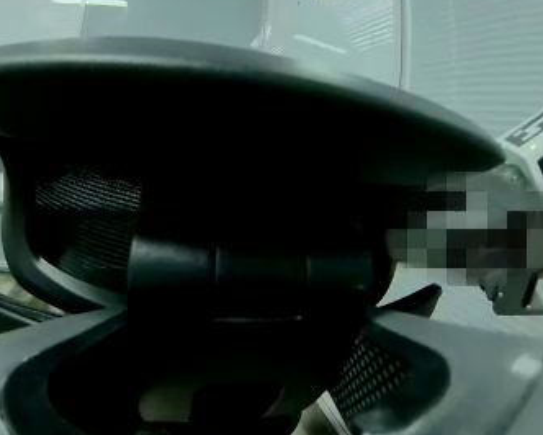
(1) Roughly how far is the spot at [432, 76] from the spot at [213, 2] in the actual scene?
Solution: 154.8 centimeters
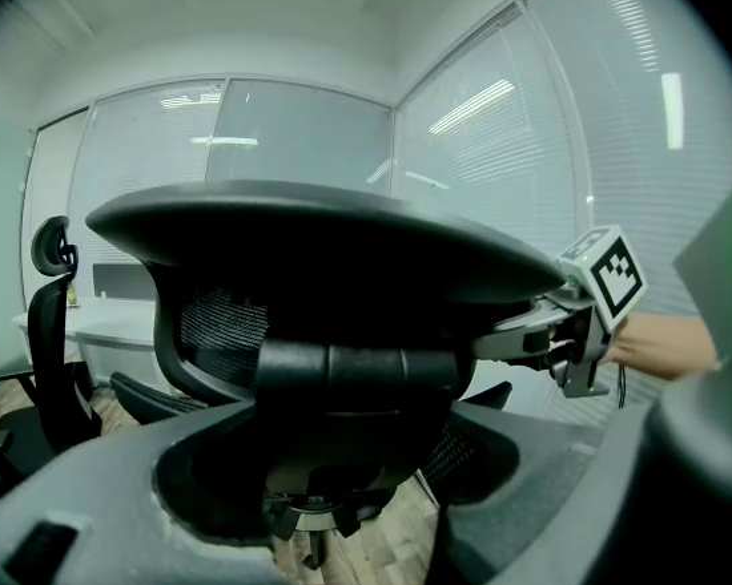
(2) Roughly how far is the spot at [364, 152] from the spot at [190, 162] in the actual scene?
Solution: 118.4 centimeters
